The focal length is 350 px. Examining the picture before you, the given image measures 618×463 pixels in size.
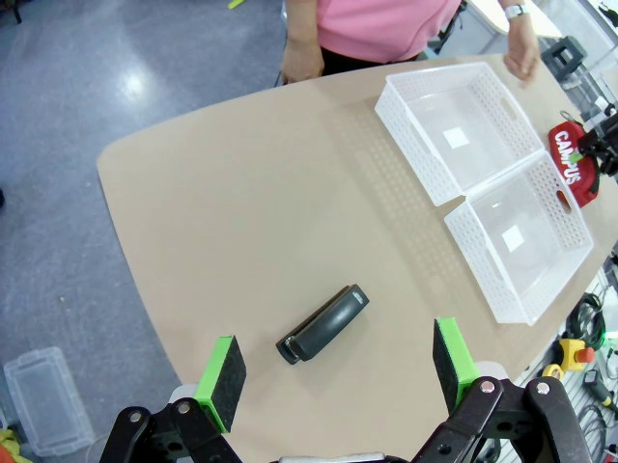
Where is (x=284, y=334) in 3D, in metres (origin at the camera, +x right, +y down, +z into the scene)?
(-0.030, 0.117, 0.410)

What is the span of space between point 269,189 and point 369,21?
15.61 inches

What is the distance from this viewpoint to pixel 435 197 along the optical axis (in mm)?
518

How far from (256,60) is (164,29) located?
0.59 m

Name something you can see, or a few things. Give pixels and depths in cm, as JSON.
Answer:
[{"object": "pouch", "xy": [570, 164], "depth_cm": 63.1}, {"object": "baskets", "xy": [472, 261], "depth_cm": 49.9}, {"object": "stapler", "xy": [324, 323], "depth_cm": 37.9}]

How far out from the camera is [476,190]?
1.518ft

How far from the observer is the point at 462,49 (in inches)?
46.71

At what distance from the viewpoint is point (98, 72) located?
56.12 inches

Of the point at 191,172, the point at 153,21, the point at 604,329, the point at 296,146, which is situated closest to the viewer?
the point at 191,172

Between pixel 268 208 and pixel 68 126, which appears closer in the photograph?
pixel 268 208

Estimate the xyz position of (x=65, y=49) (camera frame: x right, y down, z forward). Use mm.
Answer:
(-1374, -1053, 1417)

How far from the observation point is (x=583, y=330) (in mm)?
703

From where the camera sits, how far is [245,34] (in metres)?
1.71

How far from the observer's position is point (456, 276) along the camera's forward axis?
500 millimetres

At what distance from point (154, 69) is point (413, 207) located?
158.2 centimetres

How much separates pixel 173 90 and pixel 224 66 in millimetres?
297

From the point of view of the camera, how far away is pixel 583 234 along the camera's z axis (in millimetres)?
539

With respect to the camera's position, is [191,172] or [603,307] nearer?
[191,172]
